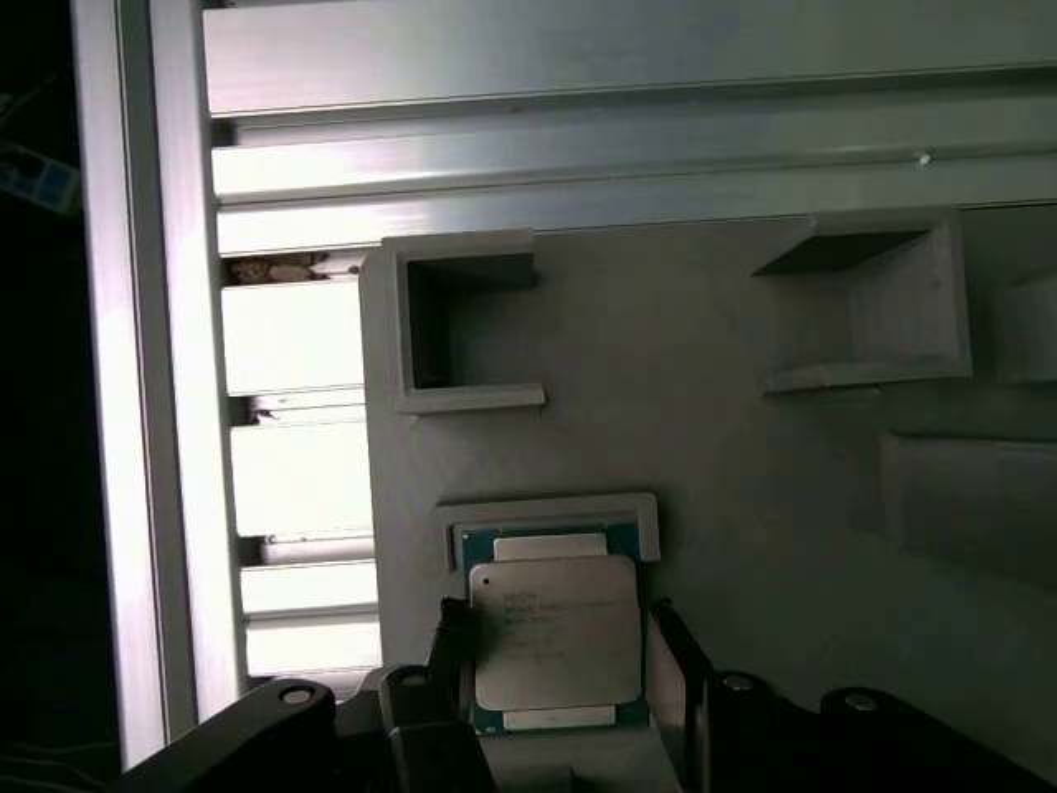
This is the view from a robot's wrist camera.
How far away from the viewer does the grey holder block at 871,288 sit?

Approximately 0.169 metres.

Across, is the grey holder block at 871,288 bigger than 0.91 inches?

Yes.

